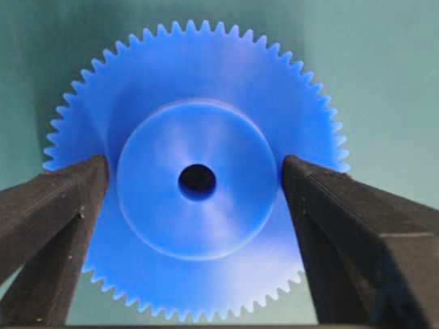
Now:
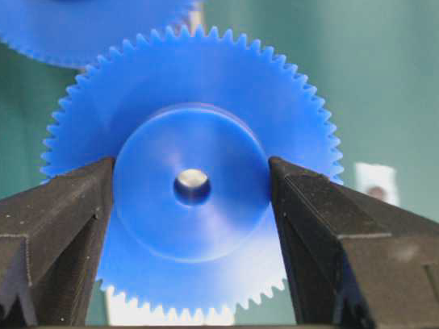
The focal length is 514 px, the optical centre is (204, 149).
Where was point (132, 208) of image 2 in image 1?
moved
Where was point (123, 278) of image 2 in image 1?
moved
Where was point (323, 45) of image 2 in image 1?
out of view
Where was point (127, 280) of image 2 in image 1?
moved
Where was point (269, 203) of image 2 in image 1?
moved
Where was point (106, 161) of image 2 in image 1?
moved
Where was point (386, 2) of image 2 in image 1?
out of view
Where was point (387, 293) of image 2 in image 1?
on the gripper
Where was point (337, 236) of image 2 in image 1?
on the gripper
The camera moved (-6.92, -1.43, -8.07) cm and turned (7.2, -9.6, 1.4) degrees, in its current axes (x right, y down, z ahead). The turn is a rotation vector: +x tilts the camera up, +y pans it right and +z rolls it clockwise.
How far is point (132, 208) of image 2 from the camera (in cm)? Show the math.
In image 1: it moved, so can't triangulate
Depth ≈ 16.2 cm
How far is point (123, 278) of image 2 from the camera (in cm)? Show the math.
In image 1: it moved, so can't triangulate
Depth ≈ 17.3 cm
